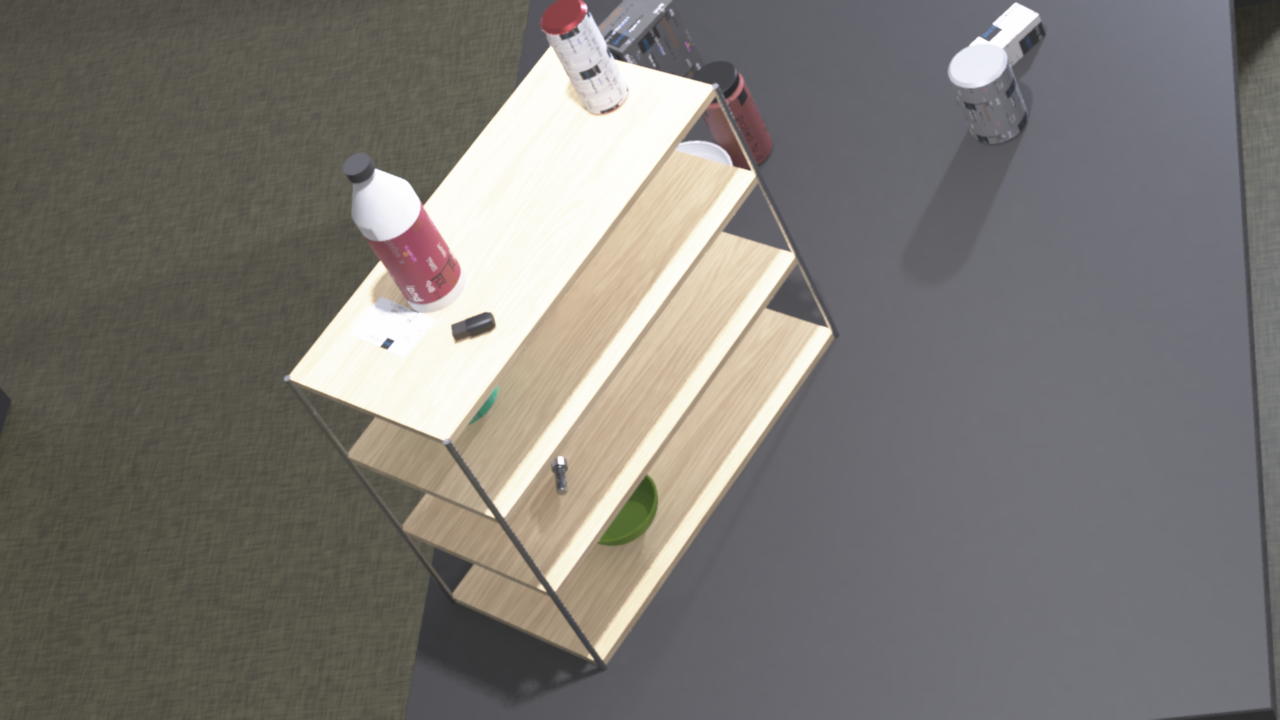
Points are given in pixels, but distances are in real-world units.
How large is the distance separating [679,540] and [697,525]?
0.090ft

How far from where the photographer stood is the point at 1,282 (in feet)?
16.78

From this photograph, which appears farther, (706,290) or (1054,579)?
(706,290)

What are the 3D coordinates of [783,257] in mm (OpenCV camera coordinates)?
(166, -119, 3032)

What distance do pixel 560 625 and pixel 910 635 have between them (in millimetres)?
419

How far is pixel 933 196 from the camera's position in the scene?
322.1 cm

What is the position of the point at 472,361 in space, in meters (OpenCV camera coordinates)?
(-0.173, 0.002, 2.696)

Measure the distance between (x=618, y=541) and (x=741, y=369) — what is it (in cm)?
28.4

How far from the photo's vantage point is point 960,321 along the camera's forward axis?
10.108 ft

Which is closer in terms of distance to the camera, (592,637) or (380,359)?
(380,359)

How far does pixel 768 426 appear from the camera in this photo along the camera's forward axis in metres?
3.08

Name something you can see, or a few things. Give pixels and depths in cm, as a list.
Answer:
- plug (473, 326): 270.5 cm
- jar (740, 110): 329.1 cm

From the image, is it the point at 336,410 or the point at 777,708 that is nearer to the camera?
the point at 777,708

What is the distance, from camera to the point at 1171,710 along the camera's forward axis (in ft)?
8.73

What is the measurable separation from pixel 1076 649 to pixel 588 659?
1.840 feet

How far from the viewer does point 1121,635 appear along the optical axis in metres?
2.74

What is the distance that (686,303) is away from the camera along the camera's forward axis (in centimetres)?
304.2

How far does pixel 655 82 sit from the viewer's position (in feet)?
9.38
